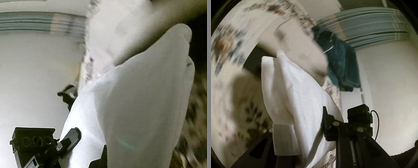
sensor-to-surface at <4, 125> distance: 1.37 m.
the surface at <18, 44> distance to camera: 1.67 m.
more distant: the surface at <167, 136> or the surface at <44, 73>: The surface at <44, 73>.
depth to the surface at <14, 46>: 1.64 m.
farthest of the surface at <167, 159> and the surface at <173, 165>: The surface at <173, 165>.
the surface at <44, 73> to the surface at <167, 159> straight line: 1.88 m.
